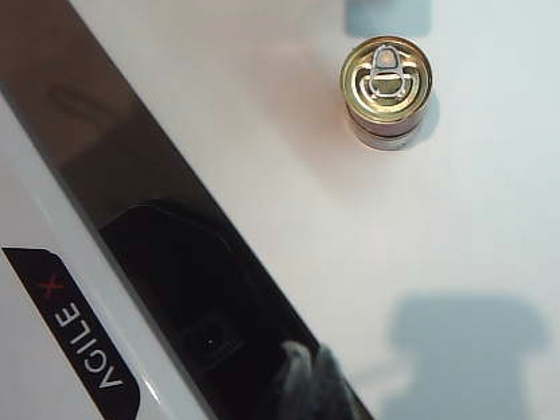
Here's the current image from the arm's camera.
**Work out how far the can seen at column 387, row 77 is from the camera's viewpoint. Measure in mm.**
358 mm from the camera.

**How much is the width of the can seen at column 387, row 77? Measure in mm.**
50 mm wide.

